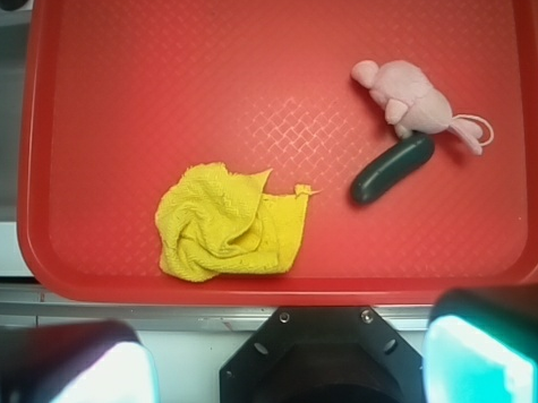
**how big is the pickle at (x=391, y=170) lengthwise
Use cm. Leave out the unit.**
7.3

**The plush at (x=411, y=103) — depth, in cm? Leave out the unit.**
25.7

**What gripper opening do I need for the pickle at (x=391, y=170), in cm? Leave out the unit.**
2.4

